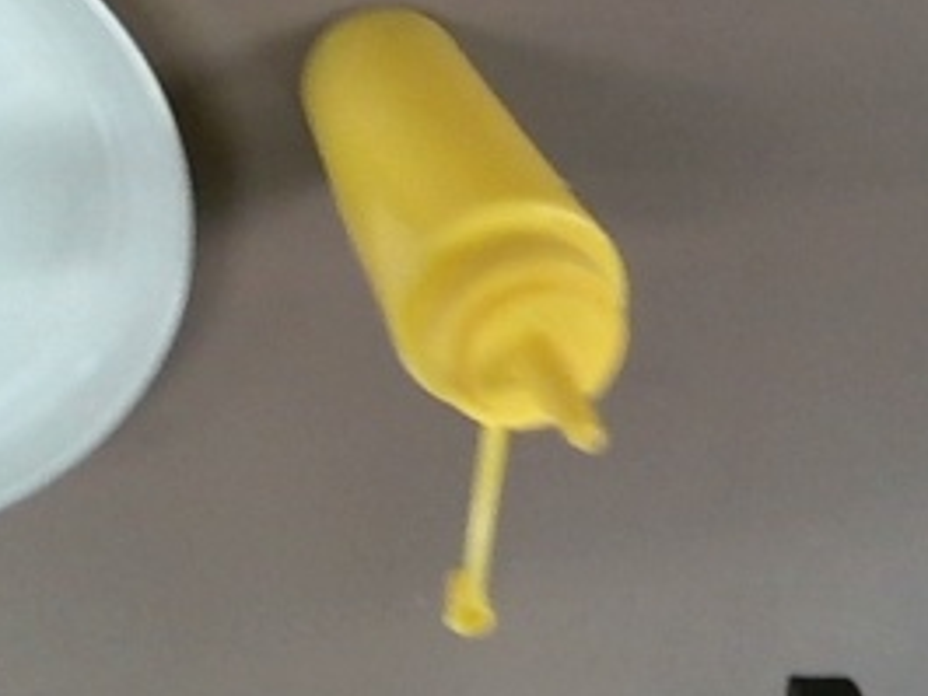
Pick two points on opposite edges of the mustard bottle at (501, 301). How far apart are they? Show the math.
True size ~ 4.8 cm
Opposite edges: (390, 332), (626, 267)
Size in pixels = sqrt((626 - 390)**2 + (332 - 267)**2) = 245 px
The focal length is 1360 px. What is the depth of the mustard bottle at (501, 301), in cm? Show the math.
Depth = focal length * true size / size in pixels = 1360 * 4.8 / 245 = 26.6 cm
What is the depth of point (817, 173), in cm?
44.0
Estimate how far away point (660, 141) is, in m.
0.420
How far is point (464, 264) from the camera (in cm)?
26.1
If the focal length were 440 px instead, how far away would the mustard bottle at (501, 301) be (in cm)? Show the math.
Depth = focal length * true size / size in pixels = 440 * 4.8 / 245 = 8.6 cm
